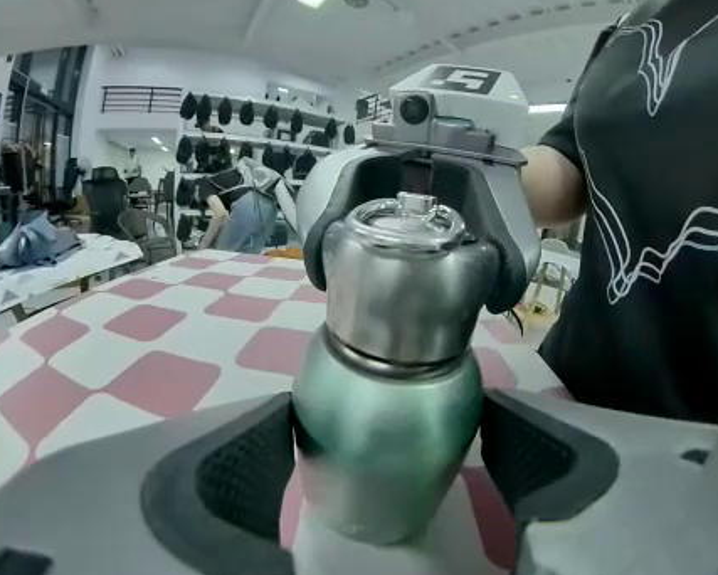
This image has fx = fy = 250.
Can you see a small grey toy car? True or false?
false

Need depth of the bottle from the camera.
68 mm

